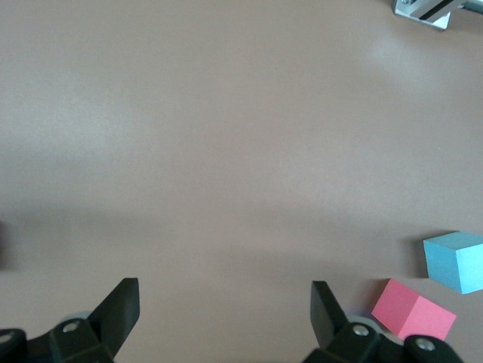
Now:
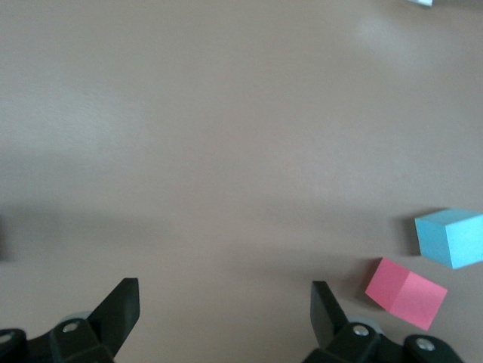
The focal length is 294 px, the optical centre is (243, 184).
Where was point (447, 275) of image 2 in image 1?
[456, 300]
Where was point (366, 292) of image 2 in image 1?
[372, 313]
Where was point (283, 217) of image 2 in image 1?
[291, 233]
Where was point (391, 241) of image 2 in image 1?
[399, 262]
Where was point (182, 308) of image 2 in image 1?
[185, 321]
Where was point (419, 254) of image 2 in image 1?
[427, 277]
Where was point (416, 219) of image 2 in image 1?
[425, 241]
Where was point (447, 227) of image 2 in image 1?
[457, 251]
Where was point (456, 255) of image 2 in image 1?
[466, 281]
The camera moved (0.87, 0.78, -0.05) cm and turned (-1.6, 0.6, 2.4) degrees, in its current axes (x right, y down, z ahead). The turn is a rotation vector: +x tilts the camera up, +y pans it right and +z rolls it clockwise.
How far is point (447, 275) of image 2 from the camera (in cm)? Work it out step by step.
Match in image 1: (456, 300)
Lens distortion: small
Without the rotation = (456, 300) rotated by (1.6, -0.6, -2.4) degrees = (454, 281)
Disparity in x = 454 - 447 = 7 px, too small to triangulate
Depth by eye ≈ 43.7 cm
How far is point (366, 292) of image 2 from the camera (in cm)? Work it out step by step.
Match in image 1: (372, 313)
Lens distortion: small
Without the rotation = (372, 313) rotated by (1.6, -0.6, -2.4) degrees = (372, 297)
Disparity in x = 372 - 366 = 6 px, too small to triangulate
Depth by eye ≈ 42.1 cm
